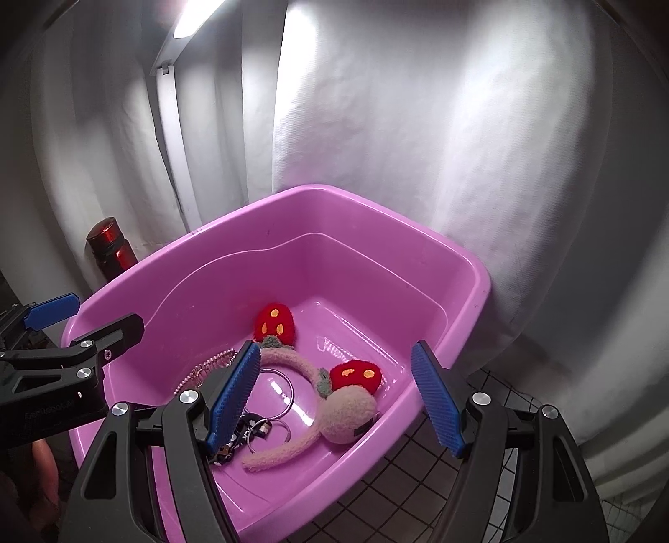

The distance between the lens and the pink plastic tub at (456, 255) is 21.7 cm.
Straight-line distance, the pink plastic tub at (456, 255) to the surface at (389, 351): 17.6 cm.
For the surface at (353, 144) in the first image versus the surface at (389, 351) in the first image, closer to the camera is the surface at (353, 144) in the first image.
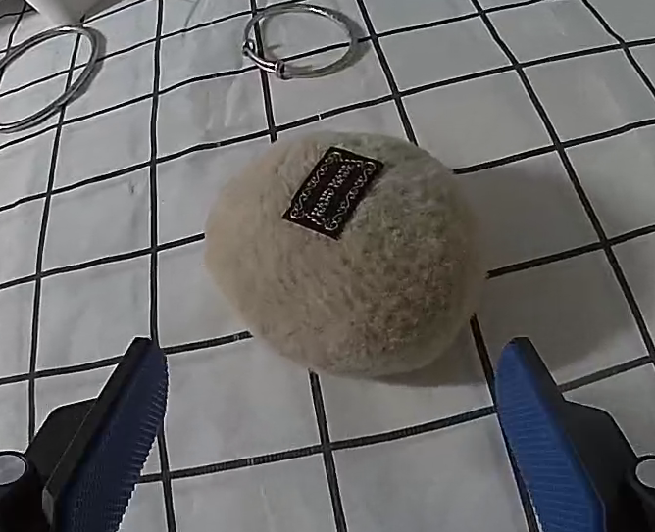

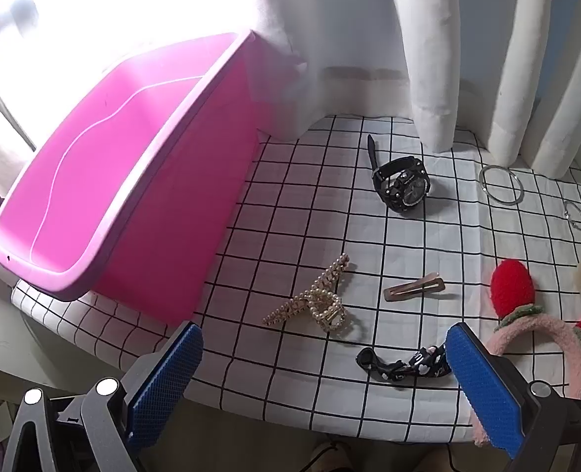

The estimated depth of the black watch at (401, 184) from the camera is 32.2 cm.
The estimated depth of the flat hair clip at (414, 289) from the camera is 29.7 cm.
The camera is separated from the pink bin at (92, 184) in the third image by 36.7 cm.
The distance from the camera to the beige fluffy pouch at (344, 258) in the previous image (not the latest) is 14.1 cm.
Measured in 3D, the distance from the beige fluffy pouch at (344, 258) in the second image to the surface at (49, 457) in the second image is 8.1 cm.
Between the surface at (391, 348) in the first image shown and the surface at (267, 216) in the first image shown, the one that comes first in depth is the surface at (267, 216) in the first image shown.
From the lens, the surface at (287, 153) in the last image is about 44.1 cm away.
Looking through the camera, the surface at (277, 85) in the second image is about 23.1 cm away.
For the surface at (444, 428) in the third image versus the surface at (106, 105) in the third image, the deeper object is the surface at (106, 105) in the third image.
